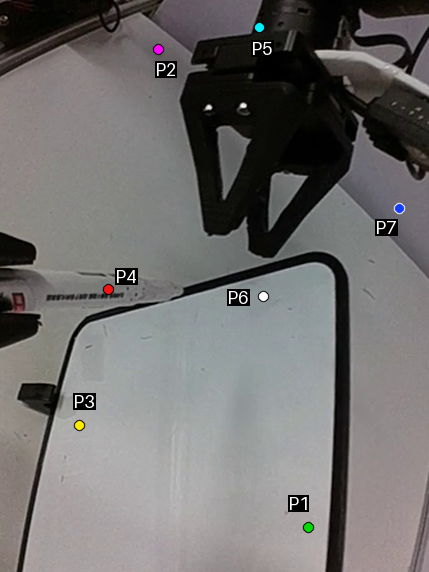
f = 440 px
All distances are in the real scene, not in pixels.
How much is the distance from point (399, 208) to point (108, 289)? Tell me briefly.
About 66.6 centimetres.

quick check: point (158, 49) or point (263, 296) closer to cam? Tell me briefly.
Point (263, 296), by the look of it.

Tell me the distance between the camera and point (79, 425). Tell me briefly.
The depth is 26.4 centimetres.

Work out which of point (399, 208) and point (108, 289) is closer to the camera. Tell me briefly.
Pretty sure it's point (108, 289).

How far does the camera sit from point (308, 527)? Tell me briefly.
Roughly 14.7 centimetres from the viewpoint.

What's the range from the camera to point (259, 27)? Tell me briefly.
Around 22.6 centimetres.

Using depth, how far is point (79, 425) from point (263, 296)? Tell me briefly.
Just about 14.5 centimetres.

